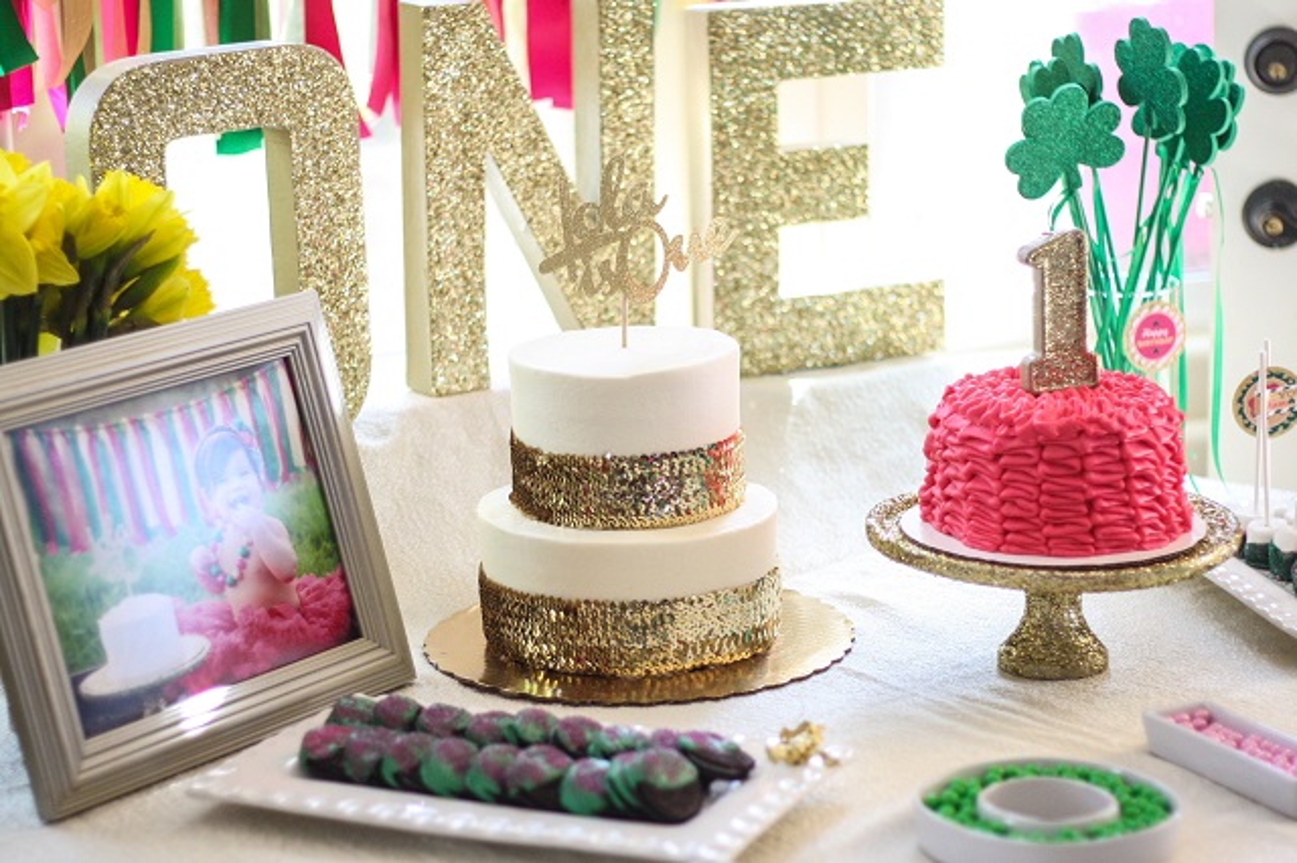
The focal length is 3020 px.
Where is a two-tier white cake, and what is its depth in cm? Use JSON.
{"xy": [629, 509], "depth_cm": 200.9}
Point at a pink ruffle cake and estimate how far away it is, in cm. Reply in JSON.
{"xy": [1056, 466], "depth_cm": 193.2}
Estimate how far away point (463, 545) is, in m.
2.26
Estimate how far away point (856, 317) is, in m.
2.50
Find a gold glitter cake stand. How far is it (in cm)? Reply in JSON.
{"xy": [1056, 588], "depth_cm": 191.7}
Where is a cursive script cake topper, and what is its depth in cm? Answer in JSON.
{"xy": [615, 240], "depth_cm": 208.7}
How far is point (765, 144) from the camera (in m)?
2.43
